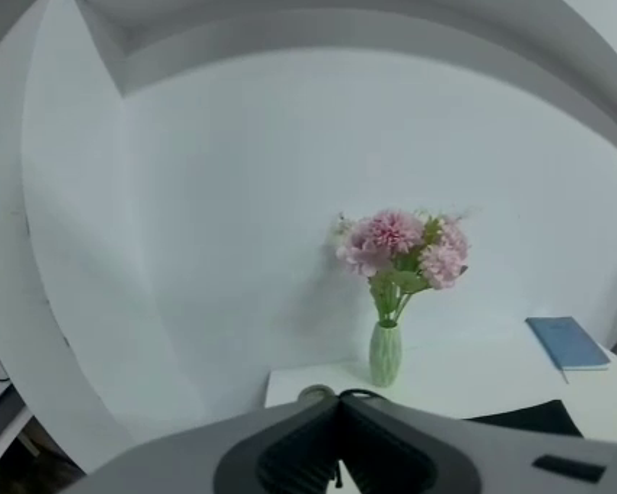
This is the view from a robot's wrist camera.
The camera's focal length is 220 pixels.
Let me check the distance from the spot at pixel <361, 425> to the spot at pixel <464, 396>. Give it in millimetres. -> 345 mm
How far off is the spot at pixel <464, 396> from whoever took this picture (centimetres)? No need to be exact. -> 25 cm
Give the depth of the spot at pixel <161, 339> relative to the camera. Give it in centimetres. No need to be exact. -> 37 cm
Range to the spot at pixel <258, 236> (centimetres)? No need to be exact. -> 35 cm
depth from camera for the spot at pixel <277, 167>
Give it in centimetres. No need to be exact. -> 33 cm
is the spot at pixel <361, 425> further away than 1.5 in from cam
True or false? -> true
